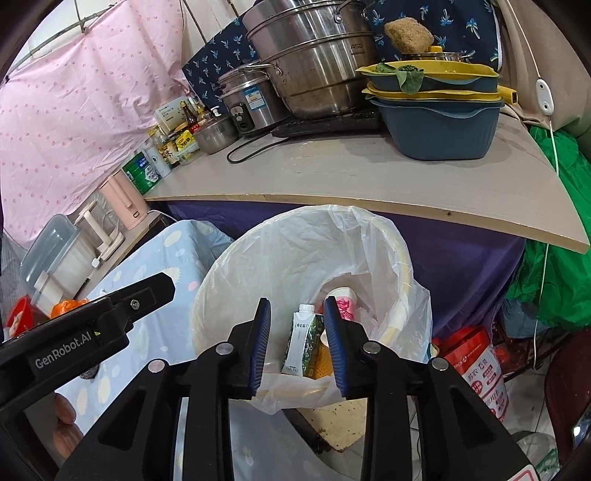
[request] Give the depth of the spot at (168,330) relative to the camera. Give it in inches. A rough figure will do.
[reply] 11
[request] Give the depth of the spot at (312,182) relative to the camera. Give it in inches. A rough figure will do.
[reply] 13
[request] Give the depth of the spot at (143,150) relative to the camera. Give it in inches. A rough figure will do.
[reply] 33
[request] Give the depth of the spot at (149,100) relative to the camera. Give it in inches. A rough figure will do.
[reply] 33
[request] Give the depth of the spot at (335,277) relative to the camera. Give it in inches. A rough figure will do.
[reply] 14
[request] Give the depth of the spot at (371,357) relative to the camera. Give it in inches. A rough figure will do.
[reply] 3
